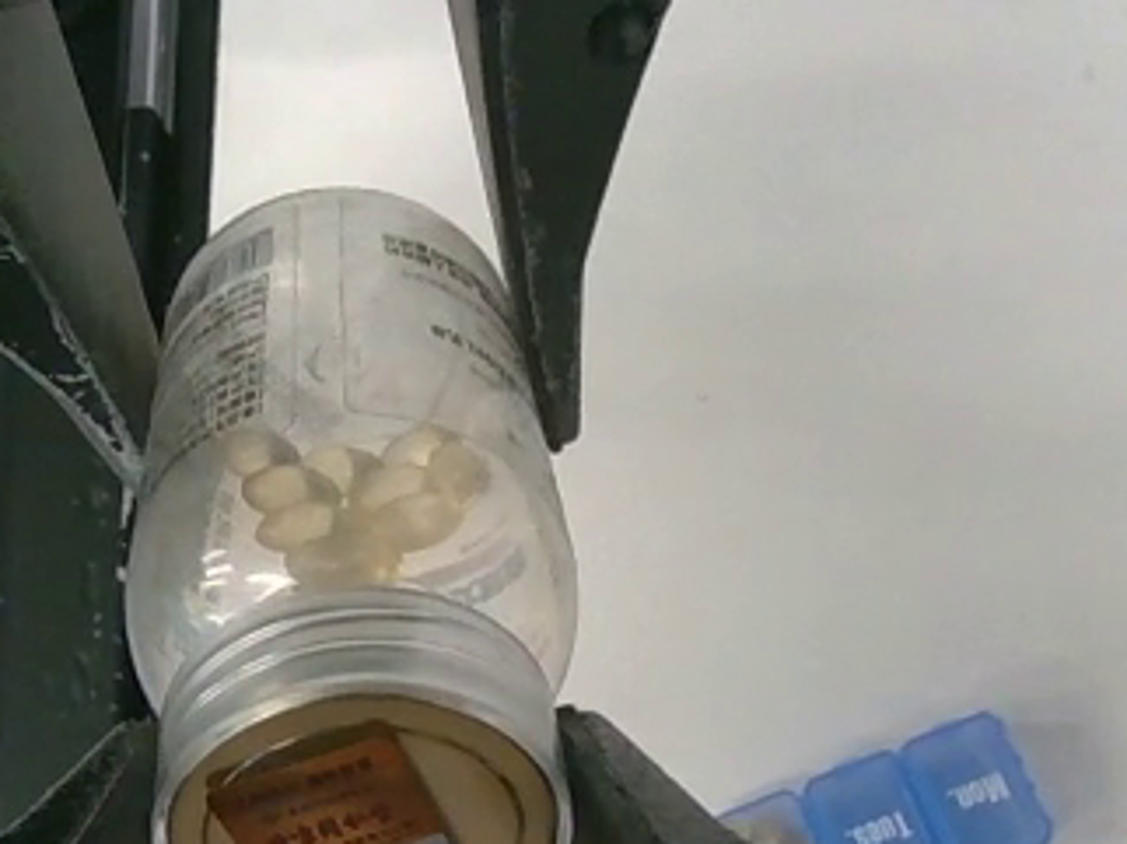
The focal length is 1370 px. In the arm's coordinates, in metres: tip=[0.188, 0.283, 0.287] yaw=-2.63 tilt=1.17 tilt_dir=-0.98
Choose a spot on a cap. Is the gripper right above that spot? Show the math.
Cap: at (362, 810)
Spot straight below the gripper: (365, 744)
Error right in the picture: about 0.003 m
Error up in the picture: about -0.010 m
Picture right, in the arm's axes = (cos(yaw), sin(yaw)) = (cos(-2.63), sin(-2.63)) = (-0.872, -0.490)
Picture up, in the arm's axes = (-sin(yaw), cos(yaw)) = (0.490, -0.872)
Move = error right * picture right + error up * picture up = 0.003 * (-0.872, -0.490) + (-0.010) * (0.490, -0.872) = (-0.008, 0.007) m
Goal = tip + move = (0.188, 0.283) + (-0.008, 0.007) = (0.180, 0.290) m
Length of the move = sqrt((-0.008)^2 + 0.007^2) = 0.011 m
Lined up (within 0.02 m)? 0.011 < 0.02, so yes
